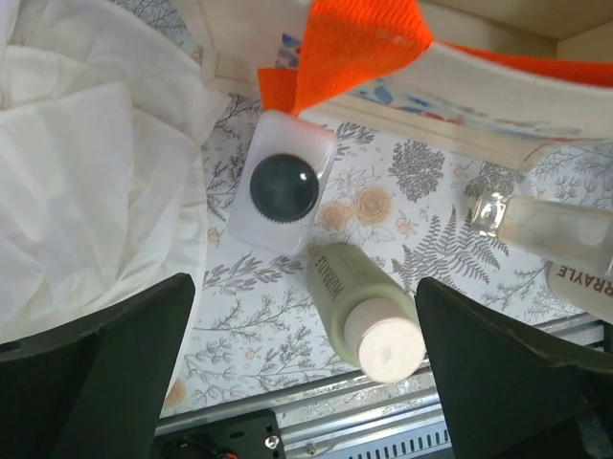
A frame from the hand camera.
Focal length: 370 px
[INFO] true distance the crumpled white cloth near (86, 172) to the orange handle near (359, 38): 26.8 centimetres
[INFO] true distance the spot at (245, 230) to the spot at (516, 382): 15.1 centimetres
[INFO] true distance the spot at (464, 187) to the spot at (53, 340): 38.5 centimetres
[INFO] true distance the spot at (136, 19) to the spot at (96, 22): 3.2 centimetres
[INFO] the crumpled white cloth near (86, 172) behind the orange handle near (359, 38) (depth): 17.9 centimetres
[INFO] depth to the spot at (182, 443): 39.1 centimetres
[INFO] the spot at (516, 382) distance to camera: 7.6 centimetres
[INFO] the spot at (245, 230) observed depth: 20.1 centimetres
